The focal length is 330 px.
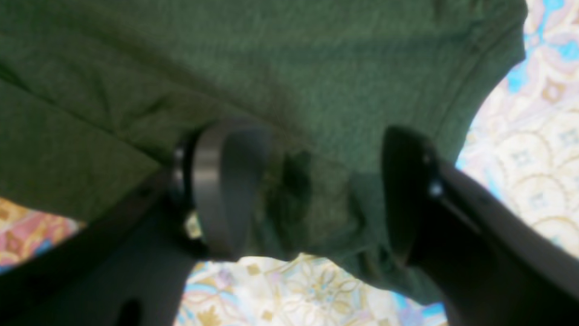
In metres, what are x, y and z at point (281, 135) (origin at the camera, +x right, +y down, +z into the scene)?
(-0.004, -0.017, 0.204)

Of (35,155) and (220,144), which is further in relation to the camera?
(35,155)

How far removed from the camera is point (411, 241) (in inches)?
3.55

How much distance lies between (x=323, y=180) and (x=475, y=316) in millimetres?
136

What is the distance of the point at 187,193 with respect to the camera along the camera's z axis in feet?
0.282

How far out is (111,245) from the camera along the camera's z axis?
0.065 metres

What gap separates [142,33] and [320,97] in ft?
0.374

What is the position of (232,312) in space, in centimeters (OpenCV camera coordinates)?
(-3.7, 10.0, 22.3)

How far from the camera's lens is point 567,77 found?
183 mm

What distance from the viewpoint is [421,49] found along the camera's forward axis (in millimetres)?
190

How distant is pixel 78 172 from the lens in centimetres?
21.5

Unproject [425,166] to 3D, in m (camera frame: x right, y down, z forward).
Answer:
(0.035, 0.001, 0.083)

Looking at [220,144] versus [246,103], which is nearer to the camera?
[220,144]

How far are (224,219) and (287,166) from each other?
119 mm

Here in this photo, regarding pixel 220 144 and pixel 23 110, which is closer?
pixel 220 144

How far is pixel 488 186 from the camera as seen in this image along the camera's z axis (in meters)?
0.195

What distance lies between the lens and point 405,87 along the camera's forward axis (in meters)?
0.194

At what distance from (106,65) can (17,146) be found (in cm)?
7.8

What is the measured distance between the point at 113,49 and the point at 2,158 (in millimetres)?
102

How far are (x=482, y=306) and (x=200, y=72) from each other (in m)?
0.187

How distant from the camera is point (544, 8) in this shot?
18.1 cm
